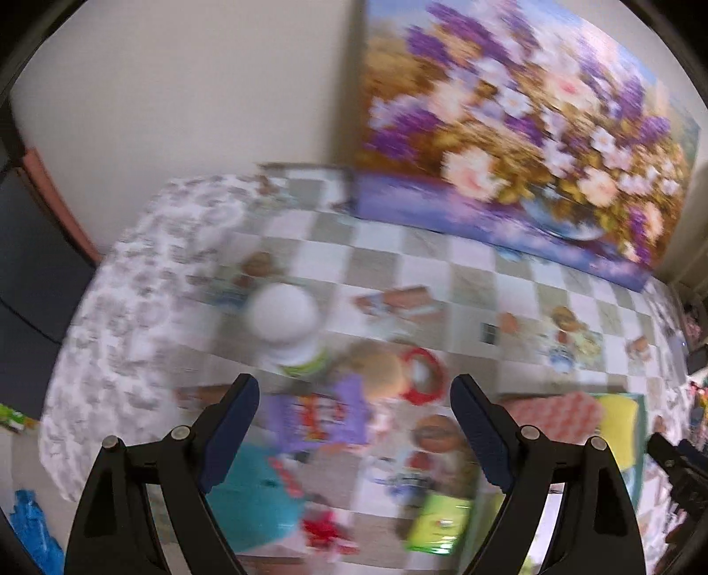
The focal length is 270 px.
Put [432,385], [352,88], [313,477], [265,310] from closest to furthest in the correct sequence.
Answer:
[265,310]
[313,477]
[432,385]
[352,88]

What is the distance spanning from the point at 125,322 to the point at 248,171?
0.363 metres

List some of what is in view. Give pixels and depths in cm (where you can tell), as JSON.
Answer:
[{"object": "red ring", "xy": [425, 376]}, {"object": "purple packet", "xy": [319, 416], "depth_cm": 22.6}, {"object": "green packet", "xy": [438, 522], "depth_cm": 17.9}, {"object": "white-capped bottle", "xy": [288, 327], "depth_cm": 19.4}, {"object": "teal case", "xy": [252, 496], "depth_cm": 14.5}]

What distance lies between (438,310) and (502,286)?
10.4 centimetres

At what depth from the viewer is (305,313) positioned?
200 millimetres

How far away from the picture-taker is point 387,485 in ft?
0.724

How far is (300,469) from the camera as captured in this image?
9.06 inches

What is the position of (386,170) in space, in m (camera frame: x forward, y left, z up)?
(0.327, -0.045, 0.177)

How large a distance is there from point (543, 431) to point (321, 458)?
21.2cm

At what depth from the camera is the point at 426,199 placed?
342mm

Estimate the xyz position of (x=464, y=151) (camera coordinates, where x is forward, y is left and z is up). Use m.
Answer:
(0.284, -0.142, 0.193)

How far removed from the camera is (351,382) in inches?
9.22

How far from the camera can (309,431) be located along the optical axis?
22.4 centimetres

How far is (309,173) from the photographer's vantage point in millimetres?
399

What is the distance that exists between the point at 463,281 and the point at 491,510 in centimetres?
27.6

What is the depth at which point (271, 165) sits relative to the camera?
0.395 m

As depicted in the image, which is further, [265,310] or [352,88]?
[352,88]

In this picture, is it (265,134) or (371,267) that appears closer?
(371,267)
